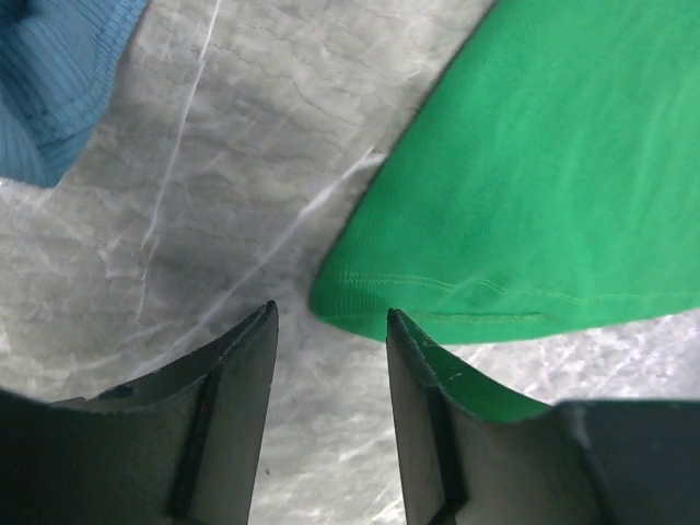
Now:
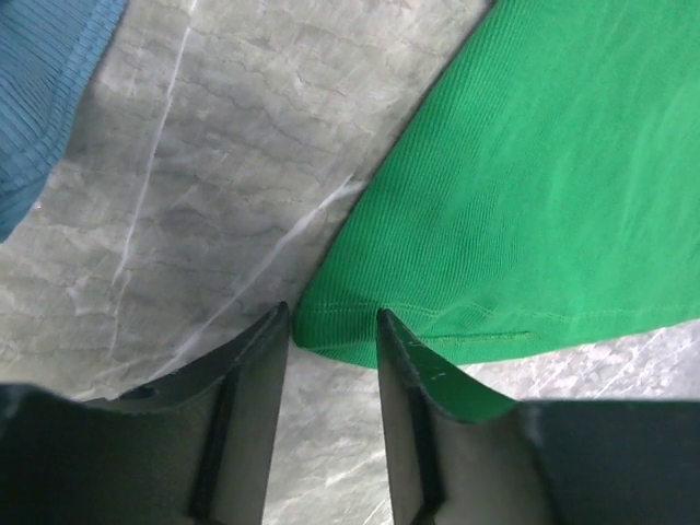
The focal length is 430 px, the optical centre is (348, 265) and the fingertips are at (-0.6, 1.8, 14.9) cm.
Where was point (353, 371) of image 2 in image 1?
[369, 346]
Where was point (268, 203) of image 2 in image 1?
[293, 173]
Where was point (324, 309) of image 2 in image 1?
[344, 278]
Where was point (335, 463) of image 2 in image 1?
[348, 439]
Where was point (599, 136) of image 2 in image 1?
[614, 115]
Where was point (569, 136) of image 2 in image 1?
[584, 114]
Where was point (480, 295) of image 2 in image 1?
[494, 272]
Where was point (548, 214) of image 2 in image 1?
[562, 194]
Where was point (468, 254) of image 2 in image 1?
[485, 229]
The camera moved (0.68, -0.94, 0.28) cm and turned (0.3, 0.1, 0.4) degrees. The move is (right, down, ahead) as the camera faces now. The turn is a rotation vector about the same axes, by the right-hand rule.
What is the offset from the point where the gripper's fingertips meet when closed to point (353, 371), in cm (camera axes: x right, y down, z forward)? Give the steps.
In image 1: (369, 346)
Lens distortion: small
With the camera's turn undone = (369, 346) rotated by (-0.3, -0.1, -0.4) degrees = (369, 348)
Shift in y = 348 - 371 = -23 px
Pixels from centre = 348 - 265 = 83 px
Depth = (focal length × move down - pixels from centre × move ahead) / shift = (430 × (-0.94) - 83 × 0.28) / (-23) = (-404.2 - 23.24) / (-23) = -427.44 / (-23) = 18.6 cm
Right of the camera = (x - centre x) × depth / focal length = (353 - 348) × 18.6 / 430 = 0.2 cm
Down from the camera = (y - centre y) × depth / focal length = (371 - 265) × 18.6 / 430 = 4.6 cm
Offset = (right, down, depth) - fingertips = (0.2, 4.6, 18.6) - (-0.6, 1.8, 14.9) = (0.8, 2.8, 3.7) cm
If I closed now, would that point be between the fingertips? no
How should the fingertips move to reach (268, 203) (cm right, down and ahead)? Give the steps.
In image 1: (293, 173)
Lens distortion: small
With the camera's turn undone = (293, 173) rotated by (-0.3, -0.1, -0.4) degrees = (292, 176)
Shift in y = 176 - 203 = -27 px
Pixels from centre = 176 - 265 = -89 px
Depth = (focal length × move down - pixels from centre × move ahead) / shift = (430 × (-0.94) - (-89) × 0.28) / (-27) = (-404.2 - (-24.92)) / (-27) = -379.28 / (-27) = 14.0 cm
Right of the camera = (x - centre x) × depth / focal length = (268 - 348) × 14.0 / 430 = -2.6 cm
Down from the camera = (y - centre y) × depth / focal length = (203 - 265) × 14.0 / 430 = -2.0 cm
Offset = (right, down, depth) - fingertips = (-2.6, -2.0, 14.0) - (-0.6, 1.8, 14.9) = (-2.0, -3.8, -0.9) cm
If I closed now, would that point be between the fingertips? no
